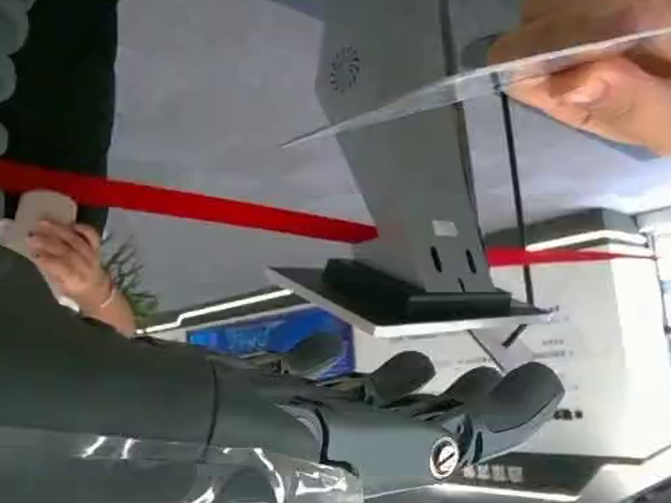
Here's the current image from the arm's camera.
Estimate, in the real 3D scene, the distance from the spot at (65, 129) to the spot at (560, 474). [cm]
Approx. 508 cm.
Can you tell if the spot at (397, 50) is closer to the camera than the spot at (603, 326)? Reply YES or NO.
YES.
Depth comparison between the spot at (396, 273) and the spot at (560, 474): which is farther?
The spot at (560, 474).
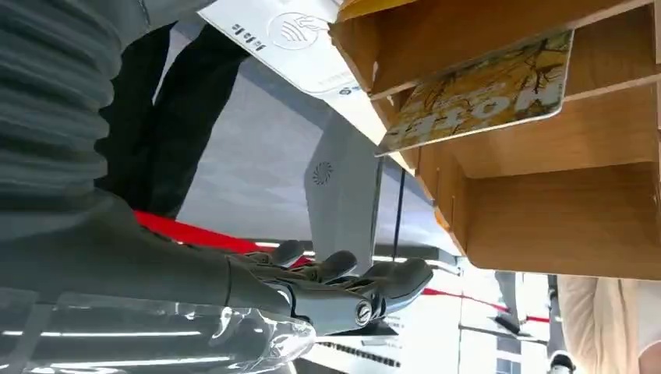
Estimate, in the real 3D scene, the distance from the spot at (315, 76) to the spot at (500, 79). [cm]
Approx. 15 cm.
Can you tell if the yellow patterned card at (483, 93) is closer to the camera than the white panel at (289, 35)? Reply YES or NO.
YES.
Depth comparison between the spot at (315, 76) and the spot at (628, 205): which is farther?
The spot at (315, 76).
